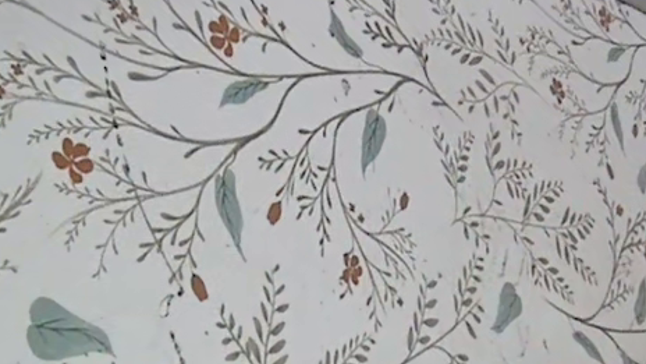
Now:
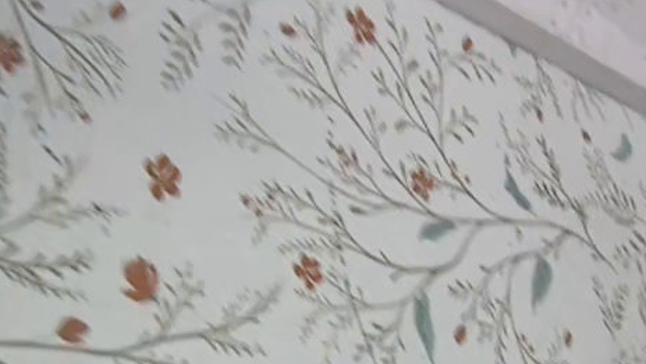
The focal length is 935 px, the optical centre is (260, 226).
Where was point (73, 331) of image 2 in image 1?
out of view
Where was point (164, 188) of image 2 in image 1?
out of view
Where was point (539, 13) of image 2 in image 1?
out of view
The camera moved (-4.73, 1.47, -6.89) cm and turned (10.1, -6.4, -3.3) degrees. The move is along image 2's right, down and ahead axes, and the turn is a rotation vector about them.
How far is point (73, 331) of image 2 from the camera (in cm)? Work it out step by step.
Same point in image 1: out of view, so can't triangulate
Estimated depth ≈ 31.4 cm
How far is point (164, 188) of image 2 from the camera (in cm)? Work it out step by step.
Same point in image 1: out of view, so can't triangulate
Estimated depth ≈ 35.2 cm
